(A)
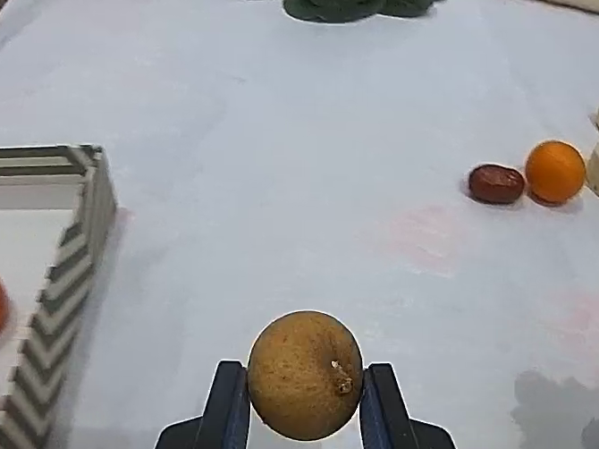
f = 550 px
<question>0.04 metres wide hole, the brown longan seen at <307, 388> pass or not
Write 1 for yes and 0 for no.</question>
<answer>1</answer>
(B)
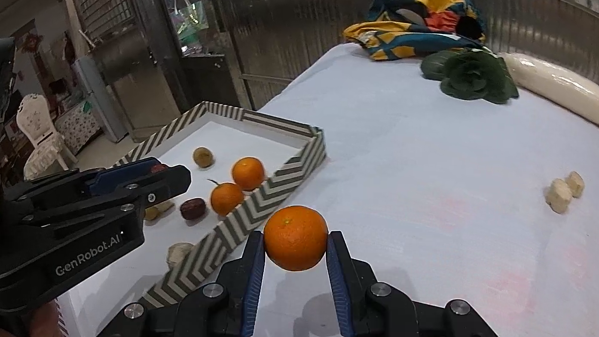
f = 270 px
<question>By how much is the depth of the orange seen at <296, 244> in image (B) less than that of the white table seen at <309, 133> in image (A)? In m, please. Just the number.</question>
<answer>0.182</answer>
